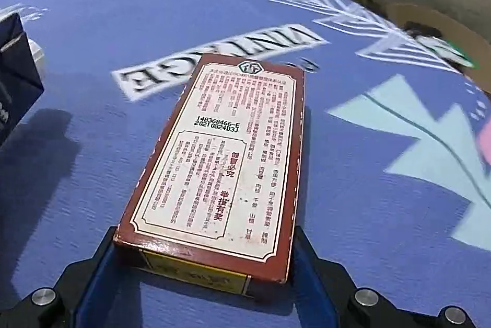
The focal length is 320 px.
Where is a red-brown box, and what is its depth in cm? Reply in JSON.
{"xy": [208, 215], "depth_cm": 10.4}
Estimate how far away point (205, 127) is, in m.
0.13
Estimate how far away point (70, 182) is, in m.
0.14
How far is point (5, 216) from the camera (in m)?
0.13
